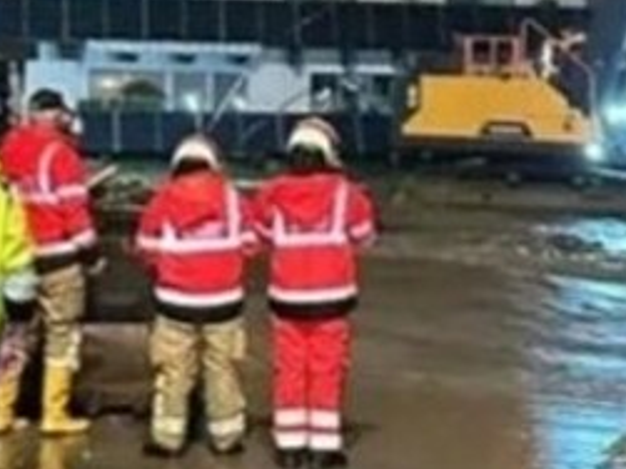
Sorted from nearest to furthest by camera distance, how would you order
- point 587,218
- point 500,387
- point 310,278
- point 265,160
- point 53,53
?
point 310,278
point 500,387
point 587,218
point 265,160
point 53,53

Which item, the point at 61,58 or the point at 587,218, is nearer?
the point at 587,218

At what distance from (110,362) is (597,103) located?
22.5m

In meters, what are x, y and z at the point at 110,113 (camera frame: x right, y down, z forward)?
(-4.00, -2.42, 50.13)

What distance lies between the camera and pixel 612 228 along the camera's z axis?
33268 millimetres

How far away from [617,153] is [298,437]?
25.8 m

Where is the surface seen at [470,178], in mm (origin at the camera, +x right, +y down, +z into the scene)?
(2333, -832, 37062)

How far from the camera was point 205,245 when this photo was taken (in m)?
12.6

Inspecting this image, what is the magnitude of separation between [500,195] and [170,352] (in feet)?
77.6

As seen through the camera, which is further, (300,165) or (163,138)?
(163,138)

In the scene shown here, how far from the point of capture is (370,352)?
18.4 metres

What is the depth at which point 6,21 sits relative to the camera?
49912 millimetres

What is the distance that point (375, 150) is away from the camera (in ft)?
143

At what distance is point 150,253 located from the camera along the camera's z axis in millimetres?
12720

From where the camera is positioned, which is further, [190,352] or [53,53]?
[53,53]

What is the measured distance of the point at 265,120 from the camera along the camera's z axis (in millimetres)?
49869

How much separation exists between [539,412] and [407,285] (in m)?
9.24

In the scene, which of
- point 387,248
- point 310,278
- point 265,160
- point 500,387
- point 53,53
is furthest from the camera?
point 53,53

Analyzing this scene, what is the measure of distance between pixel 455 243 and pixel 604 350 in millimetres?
11383

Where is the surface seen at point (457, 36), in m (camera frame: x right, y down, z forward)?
(2.91, -4.02, 50.31)

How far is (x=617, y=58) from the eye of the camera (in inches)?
1524

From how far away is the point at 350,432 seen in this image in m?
13.9

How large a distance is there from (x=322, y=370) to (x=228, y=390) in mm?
588
